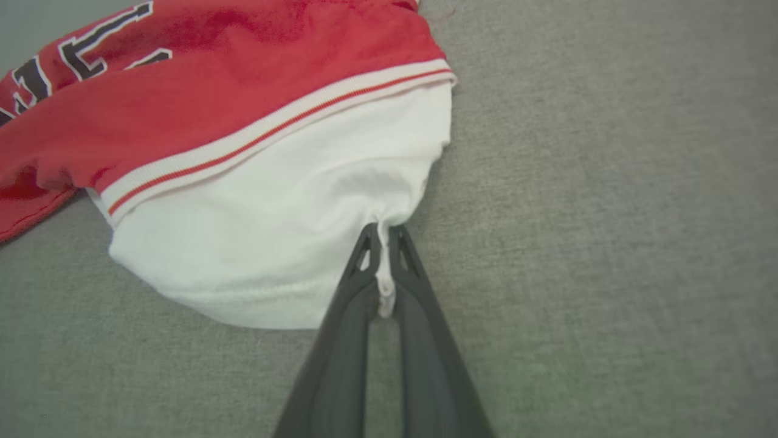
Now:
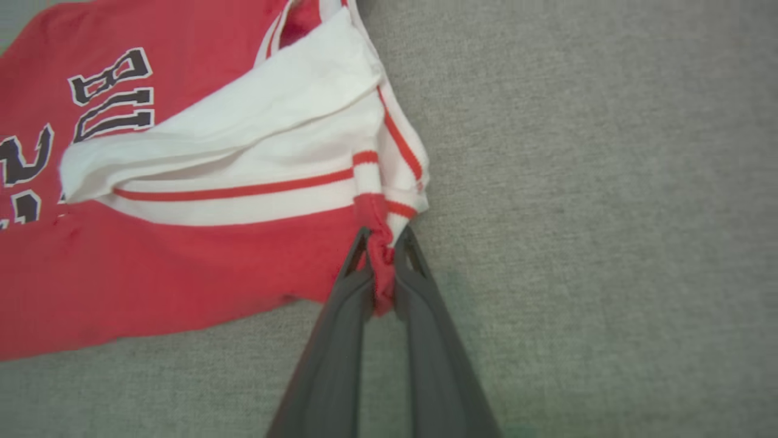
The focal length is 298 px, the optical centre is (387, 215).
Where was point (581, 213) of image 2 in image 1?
[558, 102]
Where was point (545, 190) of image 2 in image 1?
[528, 89]
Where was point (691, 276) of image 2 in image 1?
[656, 138]
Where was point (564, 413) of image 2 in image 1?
[555, 246]
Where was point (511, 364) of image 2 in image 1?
[505, 211]
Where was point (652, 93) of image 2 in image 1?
[611, 25]
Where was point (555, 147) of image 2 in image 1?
[534, 62]
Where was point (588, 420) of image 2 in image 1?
[577, 250]
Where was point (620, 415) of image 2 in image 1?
[606, 244]
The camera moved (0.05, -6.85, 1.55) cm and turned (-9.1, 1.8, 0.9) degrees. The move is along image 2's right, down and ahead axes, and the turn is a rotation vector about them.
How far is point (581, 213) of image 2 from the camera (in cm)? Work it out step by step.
Same point in image 1: (558, 102)
Lens distortion: small
Corrected for the turn = (558, 102) rotated by (9.1, -1.8, -0.9) degrees = (556, 44)
Parallax in y = 44 - 213 = -169 px
Pixels from centre = 44 - 215 = -171 px
Depth = (focal length × move down - pixels from centre × move ahead) / parallax = (298 × (-6.85) - (-171) × 1.55) / (-169) = (-2041.3 - (-265.05)) / (-169) = -1776.25 / (-169) = 10.5 cm
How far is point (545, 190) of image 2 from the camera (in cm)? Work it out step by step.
Same point in image 1: (528, 89)
Lens distortion: small
Corrected for the turn = (528, 89) rotated by (9.1, -1.8, -0.9) degrees = (526, 29)
Parallax in y = 29 - 190 = -161 px
Pixels from centre = 29 - 215 = -186 px
Depth = (focal length × move down - pixels from centre × move ahead) / parallax = (298 × (-6.85) - (-186) × 1.55) / (-161) = (-2041.3 - (-288.3)) / (-161) = -1753 / (-161) = 10.9 cm
